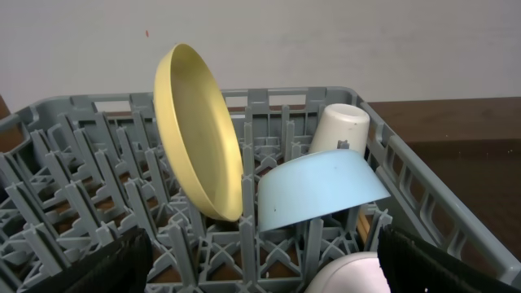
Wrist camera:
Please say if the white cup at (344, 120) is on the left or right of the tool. right
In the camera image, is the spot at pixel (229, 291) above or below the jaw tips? below
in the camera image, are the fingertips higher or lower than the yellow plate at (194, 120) lower
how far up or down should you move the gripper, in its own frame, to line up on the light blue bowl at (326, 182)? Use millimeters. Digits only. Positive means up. -35
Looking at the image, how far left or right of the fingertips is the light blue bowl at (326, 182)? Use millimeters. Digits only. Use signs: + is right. 48
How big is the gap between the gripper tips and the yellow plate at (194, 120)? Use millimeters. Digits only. 219
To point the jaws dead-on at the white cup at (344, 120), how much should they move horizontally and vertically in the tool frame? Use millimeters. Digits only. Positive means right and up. (97, -37)
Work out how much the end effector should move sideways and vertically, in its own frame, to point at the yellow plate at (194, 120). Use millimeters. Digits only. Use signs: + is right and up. (-74, -30)
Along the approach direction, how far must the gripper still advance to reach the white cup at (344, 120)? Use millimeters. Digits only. 222
